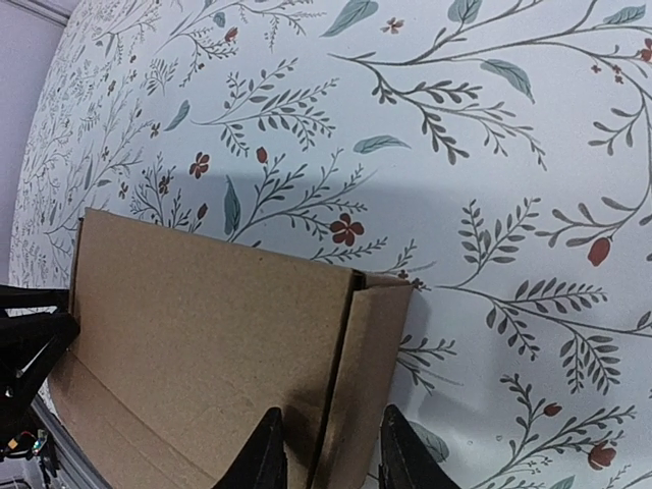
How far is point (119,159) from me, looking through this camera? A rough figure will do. Close to 246 mm.
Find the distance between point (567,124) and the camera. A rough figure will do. Close to 106 mm.
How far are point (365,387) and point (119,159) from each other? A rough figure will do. Close to 261 mm.
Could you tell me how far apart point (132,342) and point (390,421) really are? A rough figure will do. My estimate is 113 mm.
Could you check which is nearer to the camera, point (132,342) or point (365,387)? Should be point (365,387).
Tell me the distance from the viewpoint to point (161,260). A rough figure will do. The depth is 125 mm.
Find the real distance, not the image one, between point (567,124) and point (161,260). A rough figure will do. ~167 mm
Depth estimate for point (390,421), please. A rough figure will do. Depth: 81 mm.
